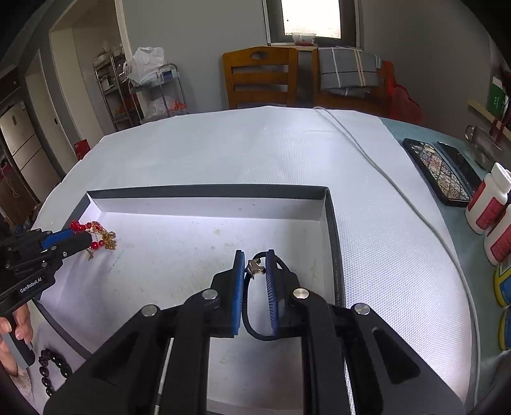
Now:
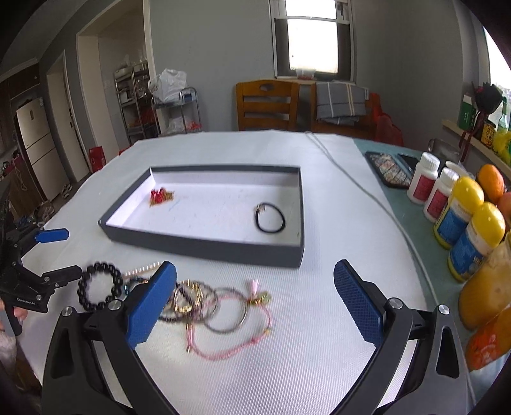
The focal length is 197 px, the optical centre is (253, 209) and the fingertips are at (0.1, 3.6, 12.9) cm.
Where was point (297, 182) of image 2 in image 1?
[322, 212]
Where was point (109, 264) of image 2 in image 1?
[58, 353]
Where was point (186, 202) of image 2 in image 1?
[135, 254]
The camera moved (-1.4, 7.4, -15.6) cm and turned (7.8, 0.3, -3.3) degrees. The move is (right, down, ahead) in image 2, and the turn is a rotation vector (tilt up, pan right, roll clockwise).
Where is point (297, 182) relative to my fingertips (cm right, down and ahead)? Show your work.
In image 1: (322, 212)
Lens distortion: small
With the camera's turn undone = (322, 212) rotated by (-7.8, -0.3, 3.3) degrees = (321, 243)
Disparity in y = 243 - 182 = 61 px
Pixels from centre = 243 - 209 = 34 px
Depth = (focal length × move down - pixels from centre × move ahead) / disparity = (197 × 7.4 - 34 × (-15.6)) / 61 = (1457.8 - (-530.4)) / 61 = 1988.2 / 61 = 32.6 cm
Right of the camera ≈ 7.5 cm
Down from the camera ≈ -4.6 cm
Offset = (right, down, depth) - fingertips = (7.5, -4.6, 32.6) - (0.1, 3.6, 12.9) = (7.4, -8.2, 19.7) cm
Between the fingers? no
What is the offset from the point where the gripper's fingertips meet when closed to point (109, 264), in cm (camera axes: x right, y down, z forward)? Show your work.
In image 1: (58, 353)
Lens distortion: too large to triangulate
Depth by eye ≈ 20.6 cm
Right of the camera ≈ -19.5 cm
Down from the camera ≈ 7.4 cm
Offset = (right, down, depth) - fingertips = (-19.5, 7.4, 20.6) - (0.1, 3.6, 12.9) = (-19.6, 3.8, 7.7) cm
Between the fingers? no
